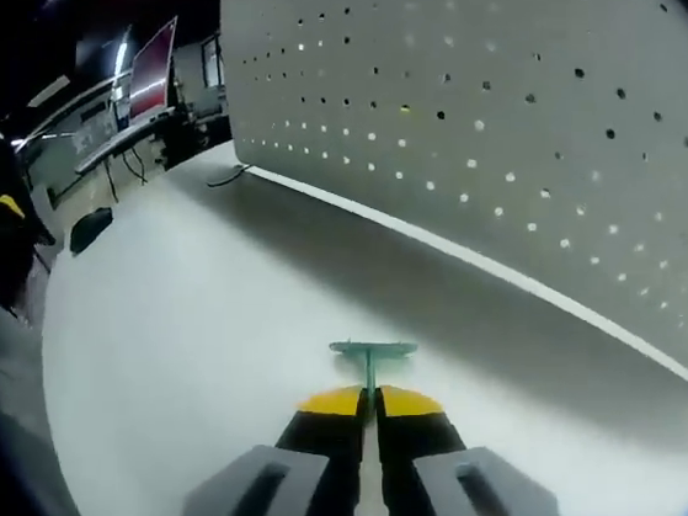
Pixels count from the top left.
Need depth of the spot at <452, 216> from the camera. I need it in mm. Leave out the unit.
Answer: 175
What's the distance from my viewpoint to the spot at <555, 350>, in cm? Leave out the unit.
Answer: 11.9
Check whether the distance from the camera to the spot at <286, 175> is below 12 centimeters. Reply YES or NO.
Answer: NO
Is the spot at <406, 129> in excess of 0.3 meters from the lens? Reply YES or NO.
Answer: NO
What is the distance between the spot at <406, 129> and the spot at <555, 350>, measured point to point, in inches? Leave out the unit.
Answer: 7.1
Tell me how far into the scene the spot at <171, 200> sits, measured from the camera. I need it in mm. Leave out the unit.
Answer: 307
